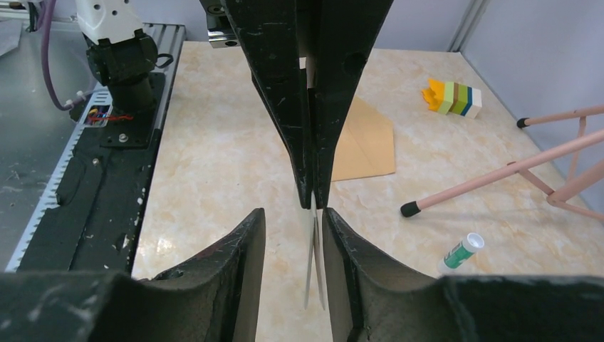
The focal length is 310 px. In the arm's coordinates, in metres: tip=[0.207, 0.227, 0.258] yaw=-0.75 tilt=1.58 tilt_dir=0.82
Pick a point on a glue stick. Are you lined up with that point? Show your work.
Glue stick: pixel (471, 245)
Where the gripper would land, going straight down: (264, 338)
Error right in the image ≈ 0.224 m
Error up in the image ≈ 0.083 m
Image right, in the arm's axes = (cos(yaw), sin(yaw)) = (cos(-0.75), sin(-0.75)) = (0.732, -0.682)
Image up, in the arm's axes = (-sin(yaw), cos(yaw)) = (0.682, 0.732)
Move = error right × image right + error up × image up = 0.224 × (0.732, -0.682) + 0.083 × (0.682, 0.732) = (0.221, -0.092) m
New position = tip + move = (0.207, 0.227) + (0.221, -0.092) = (0.428, 0.135) m
Distance to move = √(0.221² + (-0.092)²) = 0.239 m
Lined up (within 0.02 m)? 0.239 ≥ 0.02, so no
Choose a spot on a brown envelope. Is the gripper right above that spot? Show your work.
Brown envelope: pixel (363, 159)
Where the gripper would land, going straight down: (264, 338)
Error right in the image ≈ 0.146 m
Error up in the image ≈ 0.277 m
Image right, in the arm's axes = (cos(yaw), sin(yaw)) = (cos(-0.75), sin(-0.75)) = (0.732, -0.682)
Image up, in the arm's axes = (-sin(yaw), cos(yaw)) = (0.682, 0.732)
Move = error right × image right + error up × image up = 0.146 × (0.732, -0.682) + 0.277 × (0.682, 0.732) = (0.296, 0.103) m
New position = tip + move = (0.207, 0.227) + (0.296, 0.103) = (0.503, 0.330) m
Distance to move = √(0.296² + 0.103²) = 0.313 m
Lined up (within 0.02 m)? 0.313 ≥ 0.02, so no
